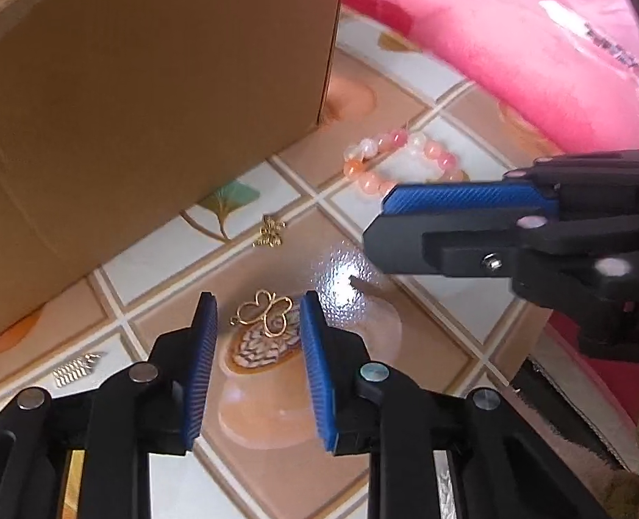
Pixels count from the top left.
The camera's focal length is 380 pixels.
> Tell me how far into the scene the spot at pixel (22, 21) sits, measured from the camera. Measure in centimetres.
4.7 cm
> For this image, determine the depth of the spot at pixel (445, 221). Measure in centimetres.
9.7 cm
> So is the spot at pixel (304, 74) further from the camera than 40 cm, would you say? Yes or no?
no
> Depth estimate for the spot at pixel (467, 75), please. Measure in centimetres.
23.9 cm
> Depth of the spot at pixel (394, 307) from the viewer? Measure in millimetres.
142 mm
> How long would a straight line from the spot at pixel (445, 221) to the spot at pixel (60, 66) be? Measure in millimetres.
106 mm
